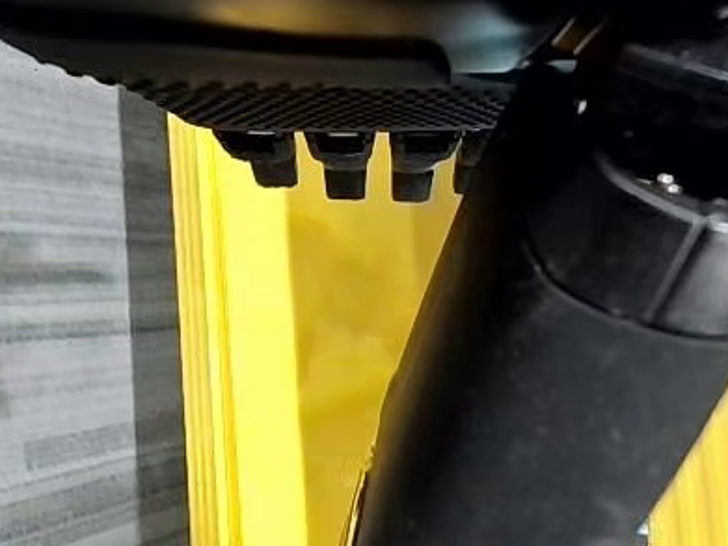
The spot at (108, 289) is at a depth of 24.1 in.
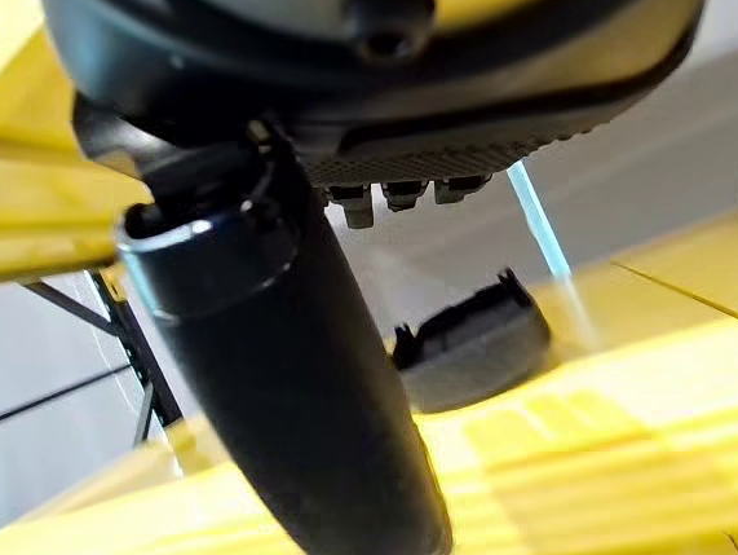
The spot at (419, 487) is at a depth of 3.2 in.
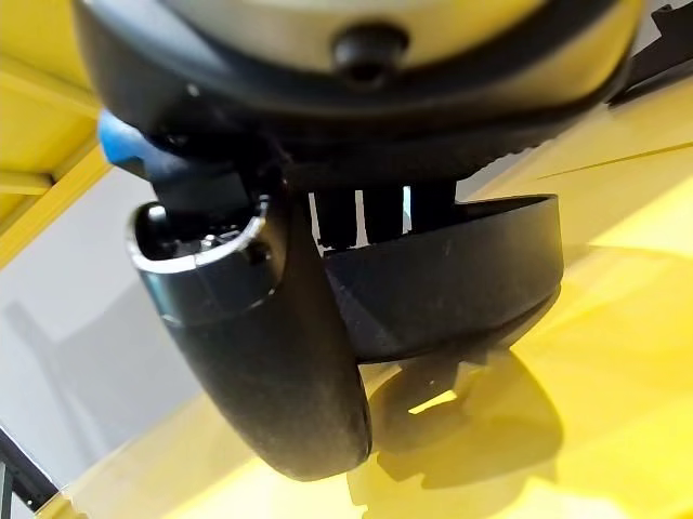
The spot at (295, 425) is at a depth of 2.9 in.
